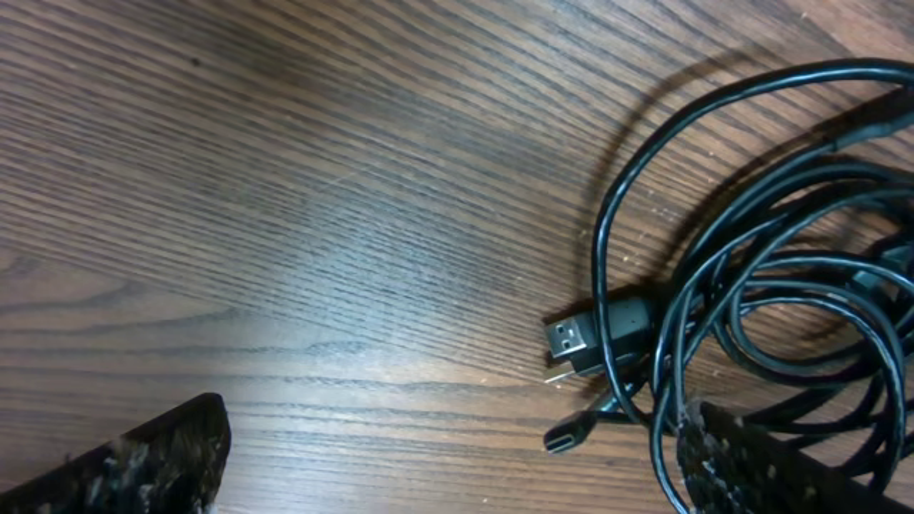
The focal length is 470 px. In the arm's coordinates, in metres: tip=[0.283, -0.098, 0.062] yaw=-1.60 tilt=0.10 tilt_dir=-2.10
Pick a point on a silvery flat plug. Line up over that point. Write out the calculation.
Silvery flat plug: at (571, 340)
Going straight down, the gripper lands at: (437, 255)
Offset right in the image ~ 0.049 m
Offset up in the image ~ -0.033 m
Image right, in the arm's axes = (cos(yaw), sin(yaw)) = (cos(-1.60), sin(-1.60)) = (-0.029, -1.000)
Image up, in the arm's axes = (-sin(yaw), cos(yaw)) = (1.000, -0.029)
Move = offset right * image right + offset up * image up = 0.049 * (-0.029, -1.000) + (-0.033) * (1.000, -0.029) = (-0.034, -0.048) m
Goal = tip + move = (0.283, -0.098) + (-0.034, -0.048) = (0.249, -0.146) m
Distance to move = sqrt((-0.034)**2 + (-0.048)**2) = 0.059 m
Lined up already (within 0.02 m)? 0.059 >= 0.02, so no
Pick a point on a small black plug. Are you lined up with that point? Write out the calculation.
Small black plug: at (569, 437)
Going straight down, the gripper lands at: (437, 255)
Offset right in the image ~ 0.053 m
Offset up in the image ~ -0.082 m
Image right, in the arm's axes = (cos(yaw), sin(yaw)) = (cos(-1.60), sin(-1.60)) = (-0.029, -1.000)
Image up, in the arm's axes = (-sin(yaw), cos(yaw)) = (1.000, -0.029)
Move = offset right * image right + offset up * image up = 0.053 * (-0.029, -1.000) + (-0.082) * (1.000, -0.029) = (-0.084, -0.051) m
Goal = tip + move = (0.283, -0.098) + (-0.084, -0.051) = (0.199, -0.149) m
Distance to move = sqrt((-0.084)**2 + (-0.051)**2) = 0.098 m
Lined up (within 0.02 m)? 0.098 >= 0.02, so no
